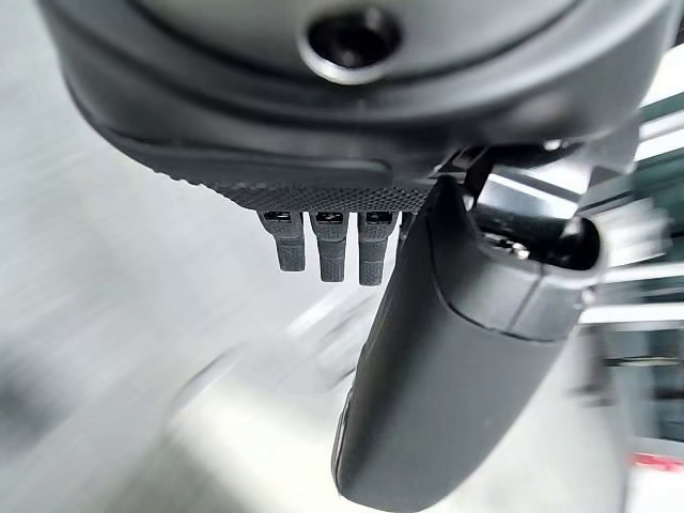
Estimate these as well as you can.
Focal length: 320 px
3D dist the spot at (460, 180) to the spot at (173, 381): 674 millimeters.
sensor-to-spot at (460, 180) distance: 63 millimeters.
the spot at (173, 381) depth from viewpoint: 592 millimeters.
